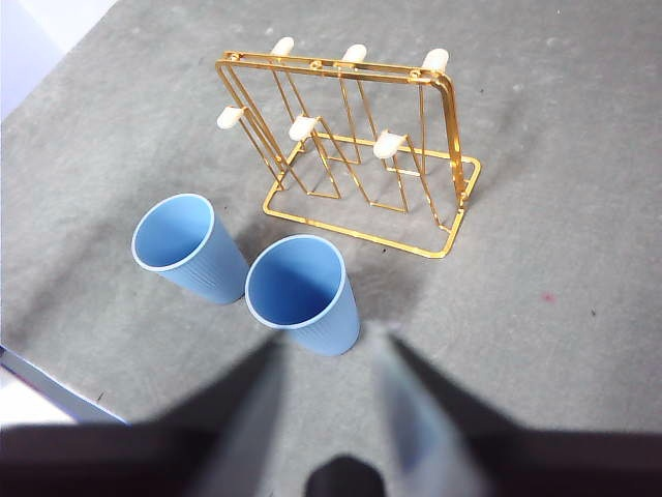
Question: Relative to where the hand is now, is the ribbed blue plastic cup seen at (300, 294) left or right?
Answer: Left.

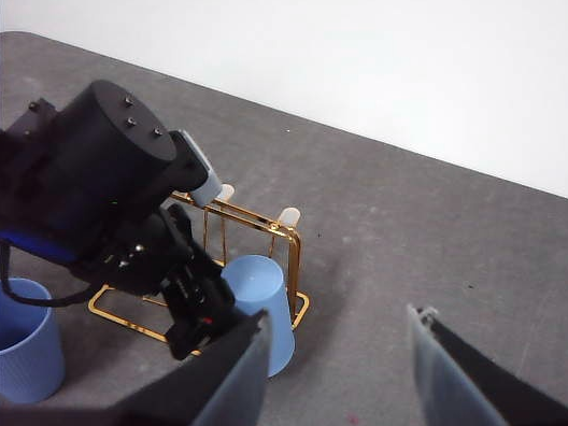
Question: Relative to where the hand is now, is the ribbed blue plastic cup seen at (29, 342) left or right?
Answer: Left.

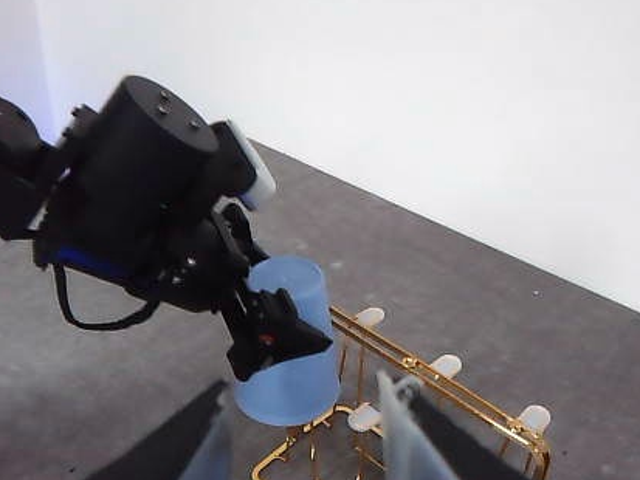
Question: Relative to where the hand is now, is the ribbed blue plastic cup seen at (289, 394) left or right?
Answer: Left.

